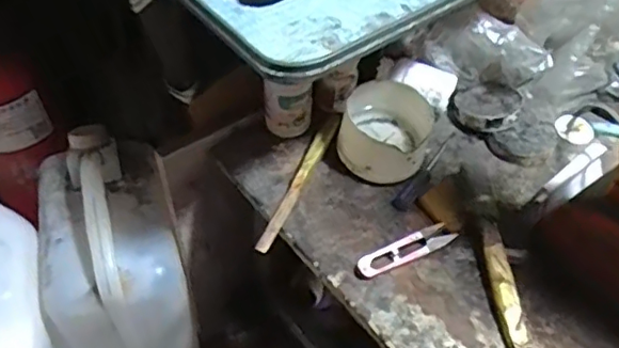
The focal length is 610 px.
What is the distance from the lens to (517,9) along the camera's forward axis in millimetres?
671

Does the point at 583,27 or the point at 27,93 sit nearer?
the point at 583,27

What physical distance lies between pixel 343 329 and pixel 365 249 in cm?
37.1

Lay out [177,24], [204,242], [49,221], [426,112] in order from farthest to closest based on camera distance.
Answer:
[204,242]
[49,221]
[426,112]
[177,24]

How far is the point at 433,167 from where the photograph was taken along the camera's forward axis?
637 millimetres

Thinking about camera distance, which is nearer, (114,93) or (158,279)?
(158,279)

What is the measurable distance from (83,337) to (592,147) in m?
0.596

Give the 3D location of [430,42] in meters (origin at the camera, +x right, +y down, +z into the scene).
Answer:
(0.128, -0.139, 0.642)

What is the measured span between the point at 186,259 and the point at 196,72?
0.770 feet

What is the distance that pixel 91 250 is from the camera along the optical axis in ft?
2.108

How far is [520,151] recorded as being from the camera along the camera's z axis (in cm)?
63.9

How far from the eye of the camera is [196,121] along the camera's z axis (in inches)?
24.55

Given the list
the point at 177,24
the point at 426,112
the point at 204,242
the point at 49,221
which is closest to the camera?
the point at 177,24

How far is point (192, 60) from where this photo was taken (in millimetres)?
586

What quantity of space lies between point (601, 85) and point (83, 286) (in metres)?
0.618

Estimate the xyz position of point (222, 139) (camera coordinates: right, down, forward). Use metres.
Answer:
(-0.092, -0.037, 0.643)

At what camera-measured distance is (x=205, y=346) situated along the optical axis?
33.19 inches

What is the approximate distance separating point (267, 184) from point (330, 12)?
0.198m

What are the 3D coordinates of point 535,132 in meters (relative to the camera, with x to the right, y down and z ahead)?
(0.243, -0.044, 0.654)

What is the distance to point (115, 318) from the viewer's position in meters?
0.672

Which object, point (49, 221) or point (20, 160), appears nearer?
point (49, 221)

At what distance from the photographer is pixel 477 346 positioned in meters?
0.511

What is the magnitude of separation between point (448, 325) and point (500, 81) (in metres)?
0.307
